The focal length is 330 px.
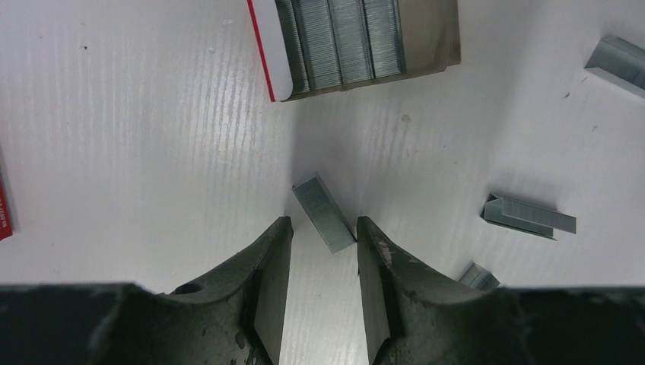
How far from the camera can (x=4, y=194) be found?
0.14 m

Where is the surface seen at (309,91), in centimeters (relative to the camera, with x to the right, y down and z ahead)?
(-0.7, -3.6, 13.0)

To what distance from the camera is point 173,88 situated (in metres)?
0.13

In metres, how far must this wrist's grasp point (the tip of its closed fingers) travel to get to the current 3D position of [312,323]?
0.06

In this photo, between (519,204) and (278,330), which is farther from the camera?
(519,204)

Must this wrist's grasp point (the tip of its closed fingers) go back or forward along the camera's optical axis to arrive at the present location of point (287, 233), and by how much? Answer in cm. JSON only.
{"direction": "back", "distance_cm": 2.0}

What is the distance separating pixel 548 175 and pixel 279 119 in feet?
0.41

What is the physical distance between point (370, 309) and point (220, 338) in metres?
0.06

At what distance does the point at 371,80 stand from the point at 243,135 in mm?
58

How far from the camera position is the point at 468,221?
6.08 inches

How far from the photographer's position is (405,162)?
14.5 centimetres

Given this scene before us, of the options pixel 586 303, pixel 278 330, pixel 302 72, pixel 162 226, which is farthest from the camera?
pixel 162 226

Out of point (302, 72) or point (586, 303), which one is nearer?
point (586, 303)

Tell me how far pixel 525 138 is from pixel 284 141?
0.347ft

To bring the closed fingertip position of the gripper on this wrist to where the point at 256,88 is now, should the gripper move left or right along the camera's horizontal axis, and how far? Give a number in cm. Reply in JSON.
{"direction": "left", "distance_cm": 2.7}

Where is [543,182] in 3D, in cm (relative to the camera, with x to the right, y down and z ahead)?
(9.9, -0.1, 15.0)

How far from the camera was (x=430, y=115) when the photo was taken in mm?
140

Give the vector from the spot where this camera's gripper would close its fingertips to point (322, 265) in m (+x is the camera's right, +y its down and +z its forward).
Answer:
(0.000, 0.021, 0.009)

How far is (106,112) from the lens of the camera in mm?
134

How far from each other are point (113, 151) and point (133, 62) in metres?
0.04

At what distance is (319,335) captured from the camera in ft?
0.56

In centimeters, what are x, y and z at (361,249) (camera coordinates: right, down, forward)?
(1.3, 2.6, 12.8)

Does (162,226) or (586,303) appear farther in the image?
(162,226)

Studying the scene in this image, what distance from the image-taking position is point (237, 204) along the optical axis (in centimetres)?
14.8

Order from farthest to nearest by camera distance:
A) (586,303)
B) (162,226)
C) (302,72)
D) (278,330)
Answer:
(162,226) → (302,72) → (278,330) → (586,303)

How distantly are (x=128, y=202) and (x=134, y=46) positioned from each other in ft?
0.22

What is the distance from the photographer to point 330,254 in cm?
15.7
